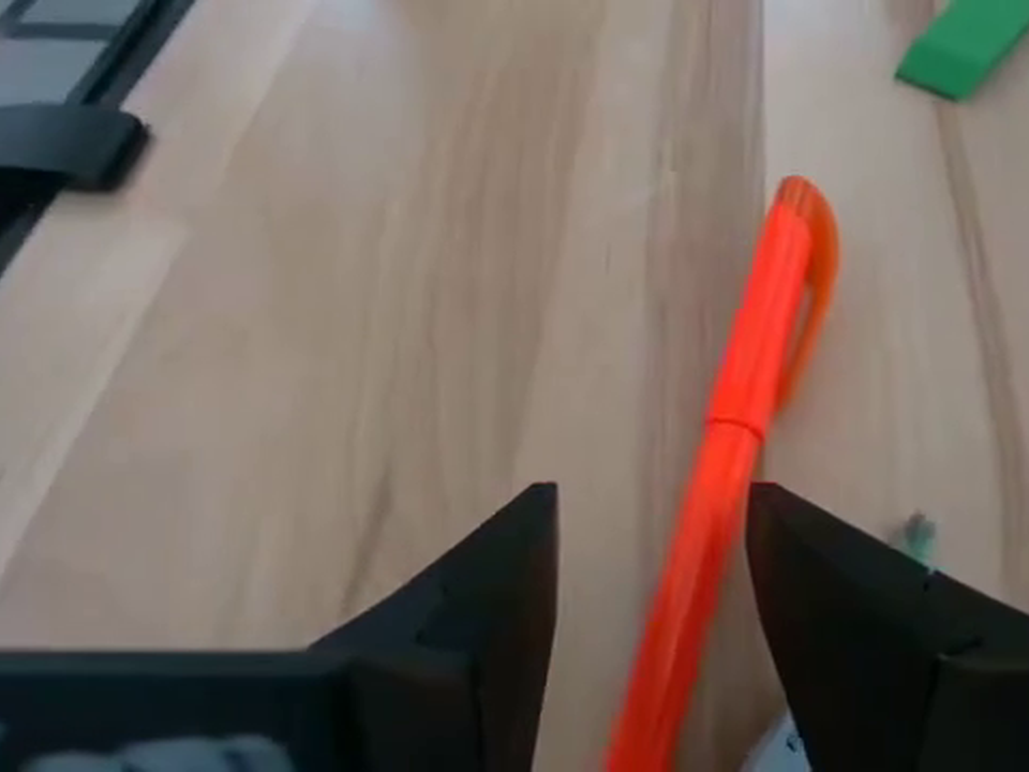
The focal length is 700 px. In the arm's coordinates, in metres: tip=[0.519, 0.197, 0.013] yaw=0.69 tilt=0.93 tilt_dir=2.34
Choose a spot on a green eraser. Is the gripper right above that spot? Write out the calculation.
Green eraser: at (970, 39)
Where the gripper would land: (655, 546)
Error right in the picture: about 0.088 m
Error up in the picture: about 0.132 m
Picture right, in the arm's axes = (cos(yaw), sin(yaw)) = (cos(0.69), sin(0.69)) = (0.771, 0.637)
Picture up, in the arm's axes = (-sin(yaw), cos(yaw)) = (-0.637, 0.771)
Move = error right * picture right + error up * picture up = 0.088 * (0.771, 0.637) + 0.132 * (-0.637, 0.771) = (-0.016, 0.158) m
Goal = tip + move = (0.519, 0.197) + (-0.016, 0.158) = (0.503, 0.355) m
Length of the move = sqrt((-0.016)^2 + 0.158^2) = 0.159 m
Lined up (within 0.02 m)? 0.159 >= 0.02, so no
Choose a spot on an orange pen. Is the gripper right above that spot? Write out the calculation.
Orange pen: at (798, 247)
Where the gripper would land: (655, 546)
Error right in the picture: about 0.033 m
Error up in the picture: about 0.060 m
Picture right, in the arm's axes = (cos(yaw), sin(yaw)) = (cos(0.69), sin(0.69)) = (0.771, 0.637)
Picture up, in the arm's axes = (-sin(yaw), cos(yaw)) = (-0.637, 0.771)
Move = error right * picture right + error up * picture up = 0.033 * (0.771, 0.637) + 0.060 * (-0.637, 0.771) = (-0.013, 0.067) m
Goal = tip + move = (0.519, 0.197) + (-0.013, 0.067) = (0.506, 0.264) m
Length of the move = sqrt((-0.013)^2 + 0.067^2) = 0.068 m
Lined up (within 0.02 m)? 0.068 >= 0.02, so no
